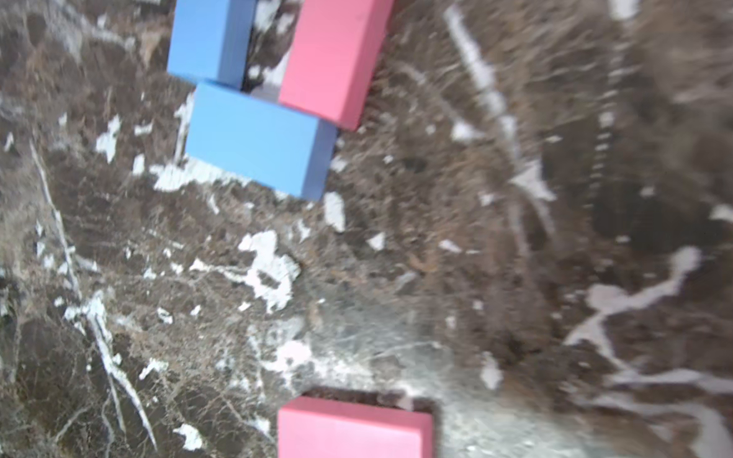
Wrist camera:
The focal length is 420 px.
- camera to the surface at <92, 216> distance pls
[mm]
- Measured from the camera, the surface at <92, 216> is 236 mm away.
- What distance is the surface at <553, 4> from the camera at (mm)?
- The surface at <553, 4> lies at roughly 140 mm from the camera.
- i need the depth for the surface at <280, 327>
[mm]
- The surface at <280, 327> is at a depth of 184 mm.
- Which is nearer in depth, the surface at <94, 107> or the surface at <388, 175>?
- In the comparison between the surface at <94, 107> and the surface at <388, 175>, the closer to the camera is the surface at <388, 175>.
